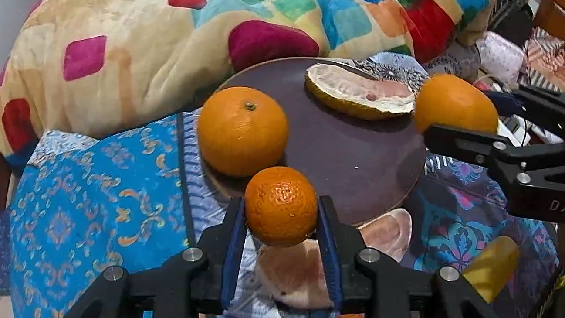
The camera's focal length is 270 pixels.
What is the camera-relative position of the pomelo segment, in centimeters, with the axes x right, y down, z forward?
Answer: (6.4, -3.8, 23.7)
